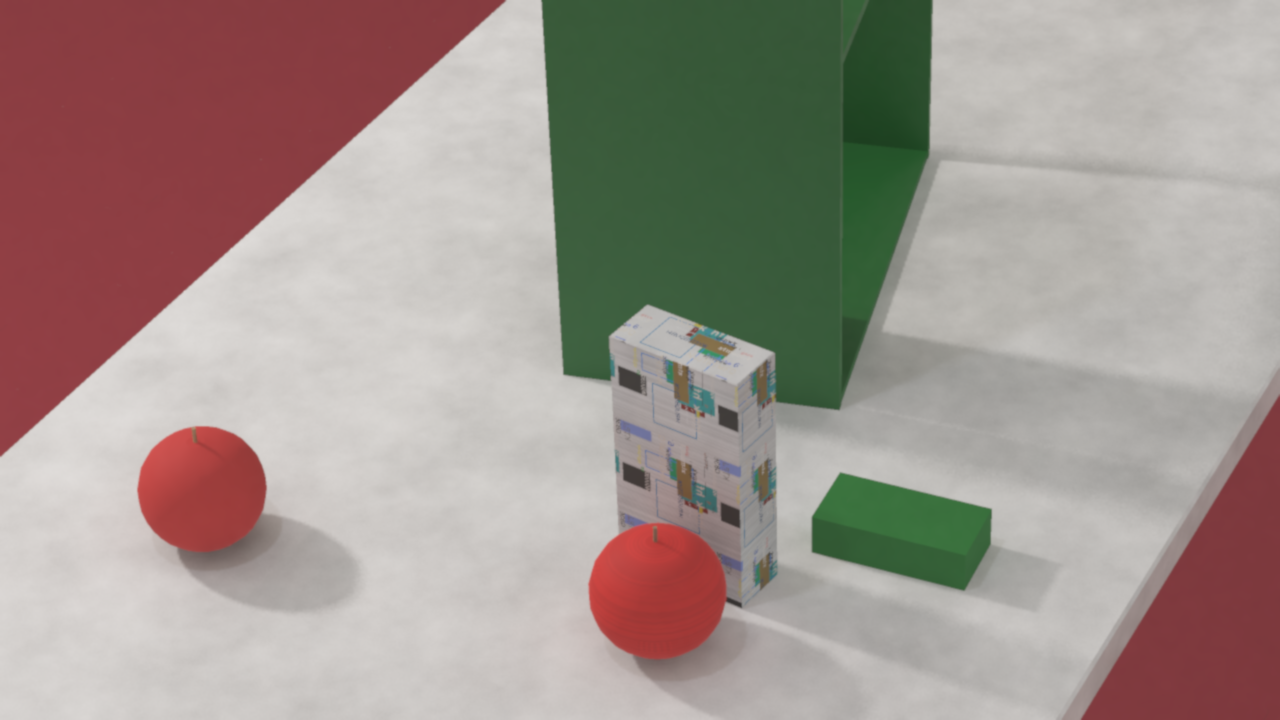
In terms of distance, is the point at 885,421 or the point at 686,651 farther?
the point at 885,421

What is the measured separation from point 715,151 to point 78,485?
446mm

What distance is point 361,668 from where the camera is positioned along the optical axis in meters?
1.846

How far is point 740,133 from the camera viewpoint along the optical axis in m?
1.929

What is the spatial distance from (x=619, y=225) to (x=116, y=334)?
141.9 cm

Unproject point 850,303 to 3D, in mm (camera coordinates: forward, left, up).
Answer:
(2115, -138, 37)

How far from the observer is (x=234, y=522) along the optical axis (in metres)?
1.905

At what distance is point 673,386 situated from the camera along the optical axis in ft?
5.951

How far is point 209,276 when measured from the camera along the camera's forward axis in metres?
2.178

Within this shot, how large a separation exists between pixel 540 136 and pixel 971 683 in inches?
25.72

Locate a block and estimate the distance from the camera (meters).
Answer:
(901, 531), 1.887 meters

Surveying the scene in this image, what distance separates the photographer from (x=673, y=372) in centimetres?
180.8

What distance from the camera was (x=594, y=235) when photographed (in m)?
2.001

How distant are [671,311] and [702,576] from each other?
0.261 metres

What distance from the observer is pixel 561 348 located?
2.096 metres

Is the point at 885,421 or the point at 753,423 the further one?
the point at 885,421

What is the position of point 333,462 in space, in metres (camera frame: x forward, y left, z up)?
(2.005, 0.191, -0.064)

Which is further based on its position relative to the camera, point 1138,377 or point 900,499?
point 1138,377
